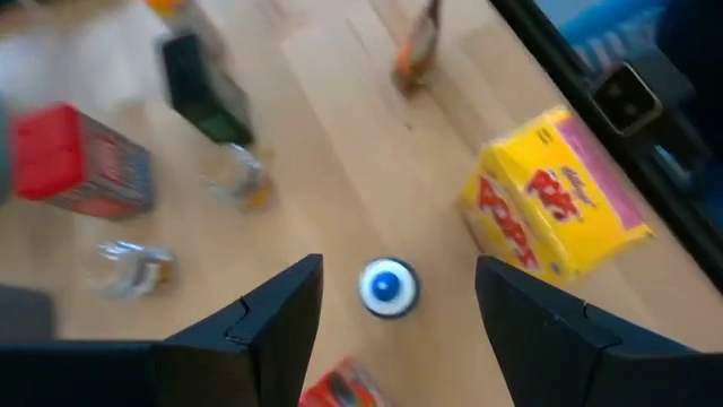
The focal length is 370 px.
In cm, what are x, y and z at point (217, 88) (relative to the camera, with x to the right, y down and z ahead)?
(-10.6, -8.5, 26.2)

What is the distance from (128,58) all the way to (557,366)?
17.38 inches

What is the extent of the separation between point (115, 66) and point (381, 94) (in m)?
0.271

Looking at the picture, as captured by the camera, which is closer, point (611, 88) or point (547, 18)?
point (611, 88)

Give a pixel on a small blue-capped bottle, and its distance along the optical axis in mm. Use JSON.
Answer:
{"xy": [388, 285], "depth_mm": 180}

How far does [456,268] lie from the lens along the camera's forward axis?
275mm

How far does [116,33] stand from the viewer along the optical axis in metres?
0.374

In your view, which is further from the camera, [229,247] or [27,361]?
[229,247]

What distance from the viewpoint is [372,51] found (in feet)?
1.090

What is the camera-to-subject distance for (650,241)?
0.871ft

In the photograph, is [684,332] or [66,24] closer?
[684,332]

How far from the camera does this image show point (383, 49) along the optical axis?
0.331m

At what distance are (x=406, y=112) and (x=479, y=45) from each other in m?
0.091

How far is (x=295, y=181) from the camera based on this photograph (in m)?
0.309

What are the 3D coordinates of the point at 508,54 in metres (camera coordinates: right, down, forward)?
(0.125, -0.132, 0.316)

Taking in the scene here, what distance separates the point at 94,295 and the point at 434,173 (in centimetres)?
30.2

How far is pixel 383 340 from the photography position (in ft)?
0.881

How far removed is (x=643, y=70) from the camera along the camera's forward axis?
0.776 feet
